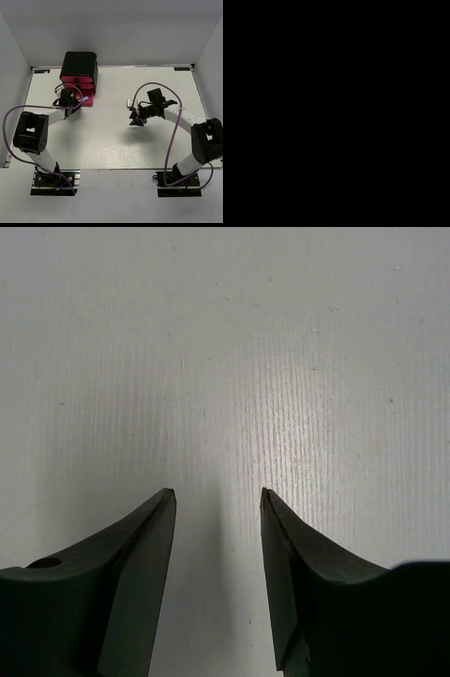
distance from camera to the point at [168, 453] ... 8.9 inches
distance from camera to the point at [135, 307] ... 9.2 inches
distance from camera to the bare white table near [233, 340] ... 9.2 inches
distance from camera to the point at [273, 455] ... 9.0 inches
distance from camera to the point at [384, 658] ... 1.6 inches
